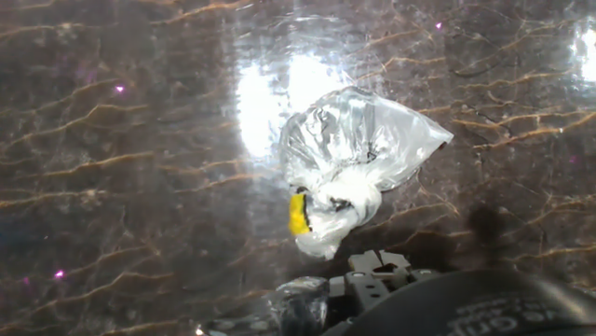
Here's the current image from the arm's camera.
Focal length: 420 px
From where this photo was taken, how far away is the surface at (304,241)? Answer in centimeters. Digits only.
31.3
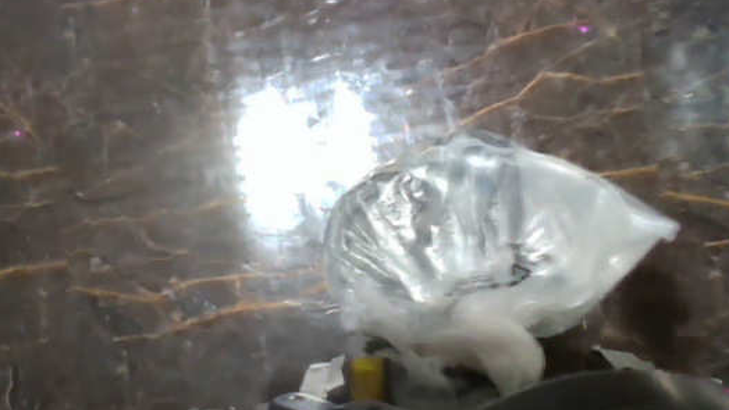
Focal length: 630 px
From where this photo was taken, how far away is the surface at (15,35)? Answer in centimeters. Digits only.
27.8
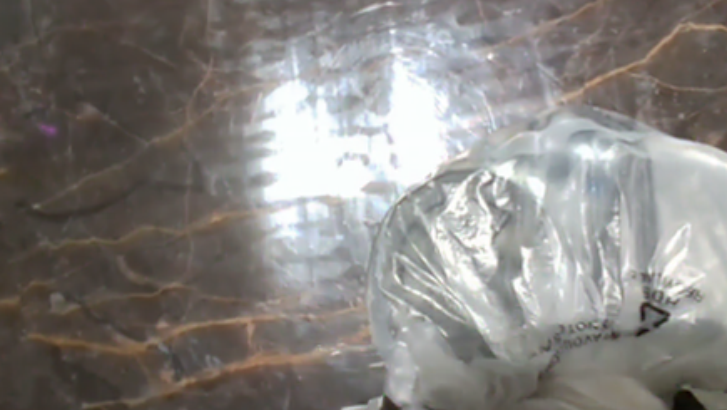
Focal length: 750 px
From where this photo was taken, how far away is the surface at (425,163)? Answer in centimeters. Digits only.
23.6
